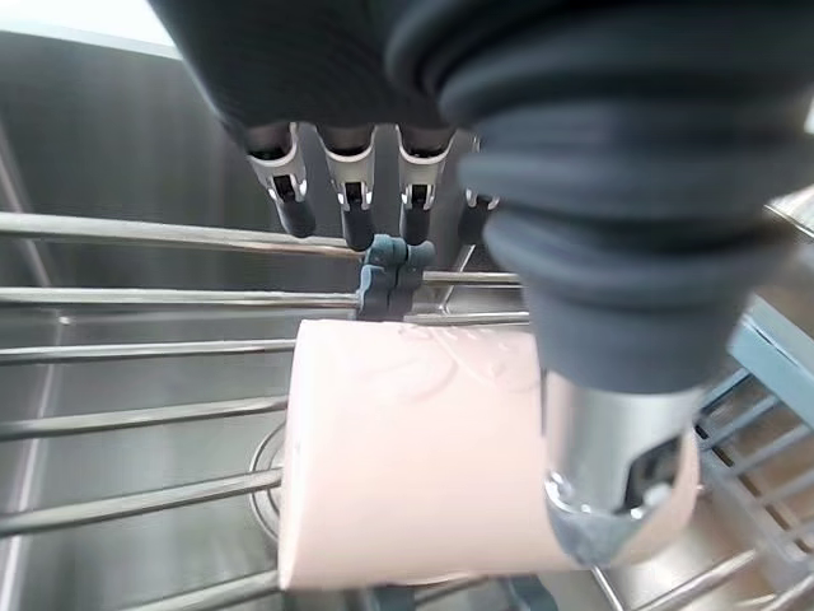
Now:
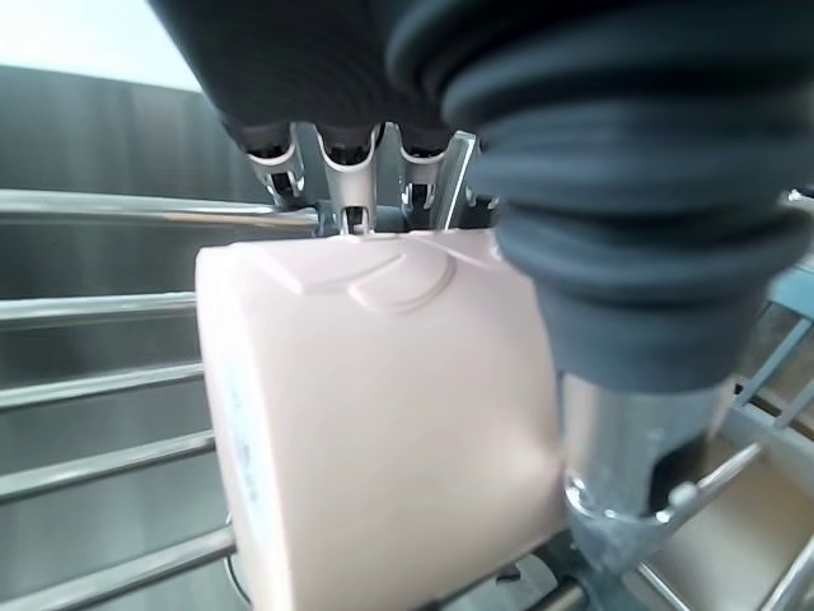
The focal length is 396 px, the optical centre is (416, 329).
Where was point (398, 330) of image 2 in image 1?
[391, 457]
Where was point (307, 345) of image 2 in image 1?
[327, 468]
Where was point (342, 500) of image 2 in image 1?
[336, 570]
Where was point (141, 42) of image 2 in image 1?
hidden
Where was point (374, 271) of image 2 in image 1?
[383, 402]
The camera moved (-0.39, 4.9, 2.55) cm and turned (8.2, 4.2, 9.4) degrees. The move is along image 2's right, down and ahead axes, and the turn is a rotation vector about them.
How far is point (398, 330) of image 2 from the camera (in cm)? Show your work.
Match in image 1: (391, 457)
Lens distortion: small
Corrected for the turn = (391, 457) rotated by (-8.2, -4.2, -9.4) degrees = (387, 529)
Parallax in y = 529 - 330 = 199 px
Pixels from centre = 529 - 329 = 200 px
Depth = (focal length · move down - pixels from centre · move ahead) / parallax = (396 · 4.9 - 200 · 2.55) / 199 = (1940.4 - 510) / 199 = 1430.4 / 199 = 7.2 cm
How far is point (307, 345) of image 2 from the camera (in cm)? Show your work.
Match in image 1: (327, 468)
Lens distortion: small
Corrected for the turn = (327, 468) rotated by (-8.2, -4.2, -9.4) degrees = (320, 555)
Parallax in y = 555 - 345 = 210 px
Pixels from centre = 555 - 329 = 226 px
Depth = (focal length · move down - pixels from centre · move ahead) / parallax = (396 · 4.9 - 226 · 2.55) / 210 = (1940.4 - 576.3) / 210 = 1364.1 / 210 = 6.5 cm
